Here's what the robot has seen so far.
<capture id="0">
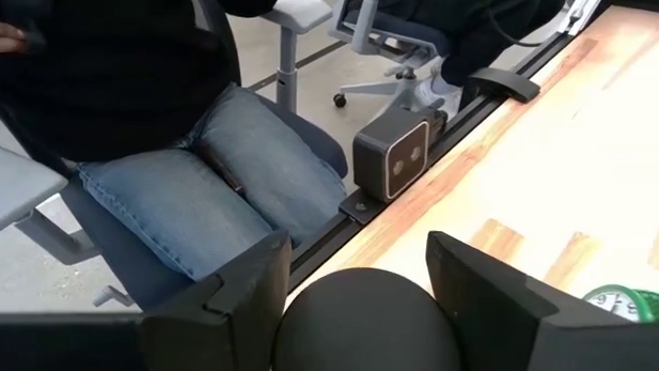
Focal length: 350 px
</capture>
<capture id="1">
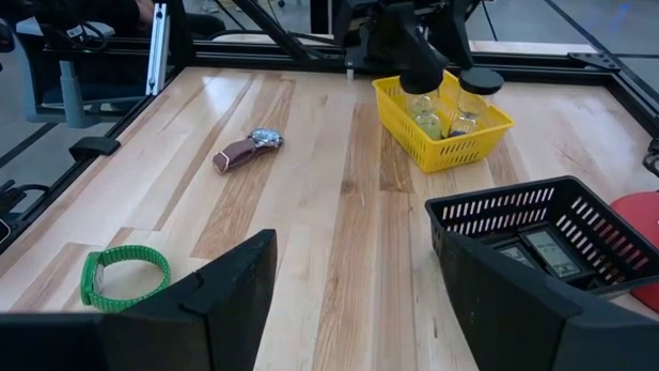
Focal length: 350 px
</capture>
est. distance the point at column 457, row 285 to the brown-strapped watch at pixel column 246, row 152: 36.4 centimeters
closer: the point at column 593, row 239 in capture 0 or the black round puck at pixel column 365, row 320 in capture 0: the black round puck at pixel column 365, row 320 in capture 0
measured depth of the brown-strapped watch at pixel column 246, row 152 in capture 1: 42.4 centimeters
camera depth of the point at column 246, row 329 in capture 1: 7.9 centimeters
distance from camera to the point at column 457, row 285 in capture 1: 9.4 centimeters
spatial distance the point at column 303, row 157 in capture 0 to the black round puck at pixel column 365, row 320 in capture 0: 57.0 centimeters
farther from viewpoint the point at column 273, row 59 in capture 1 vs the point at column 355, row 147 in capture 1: the point at column 273, row 59 in capture 1
